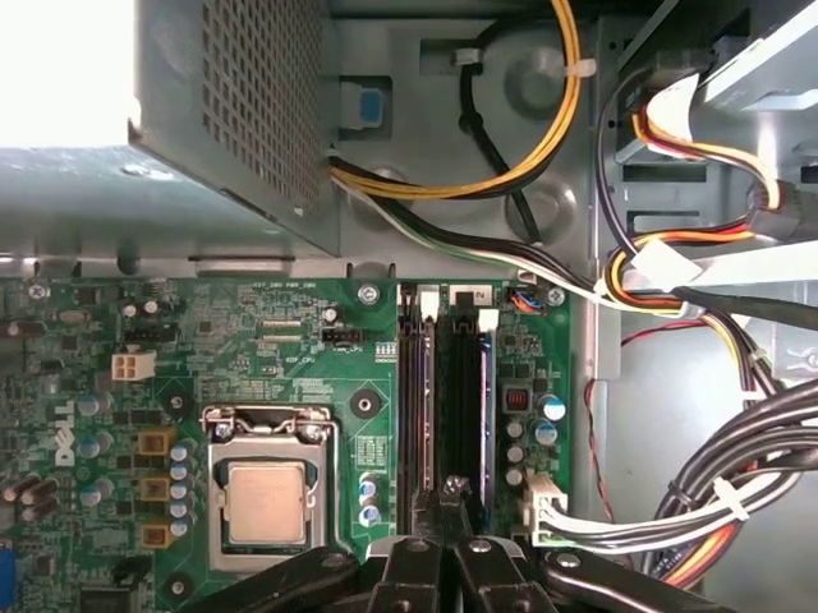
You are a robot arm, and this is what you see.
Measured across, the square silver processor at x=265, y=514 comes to 3.0 centimeters.
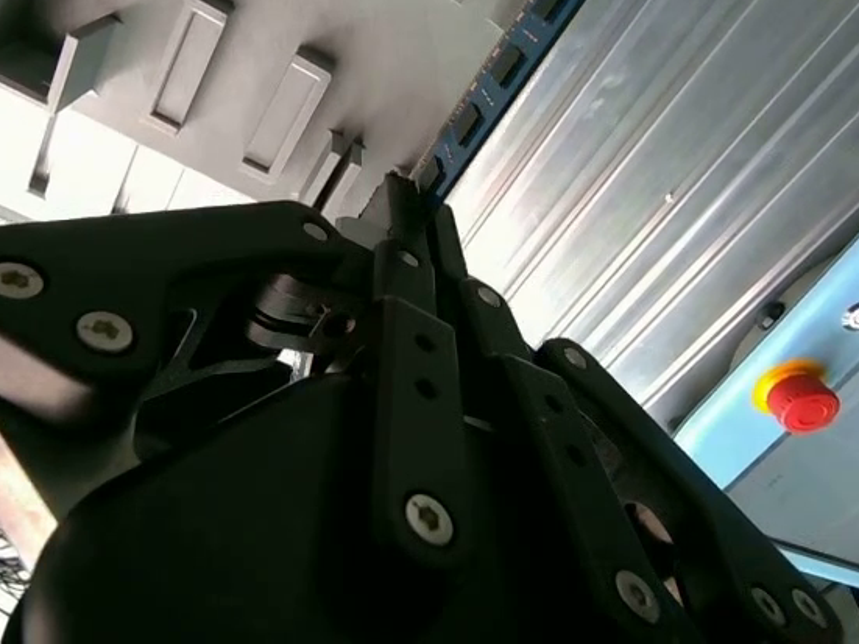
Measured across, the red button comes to 3.1 centimeters.
